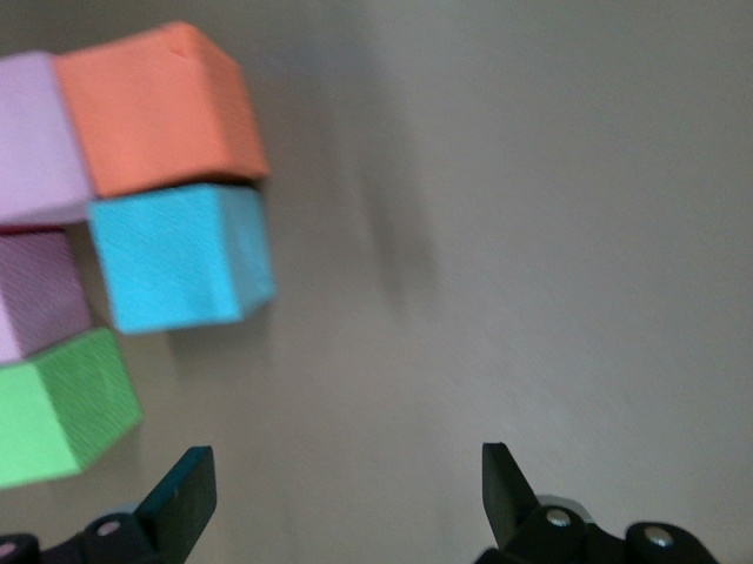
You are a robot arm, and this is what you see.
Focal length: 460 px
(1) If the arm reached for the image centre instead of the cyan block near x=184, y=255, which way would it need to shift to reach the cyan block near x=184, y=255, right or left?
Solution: Left.
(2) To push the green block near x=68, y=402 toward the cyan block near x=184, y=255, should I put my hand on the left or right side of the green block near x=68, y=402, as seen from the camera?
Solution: Left.
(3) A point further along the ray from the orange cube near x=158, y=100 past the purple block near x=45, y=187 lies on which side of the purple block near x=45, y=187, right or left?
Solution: Left.
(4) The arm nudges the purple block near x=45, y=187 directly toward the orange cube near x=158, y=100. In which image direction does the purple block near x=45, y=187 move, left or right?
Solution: Right.
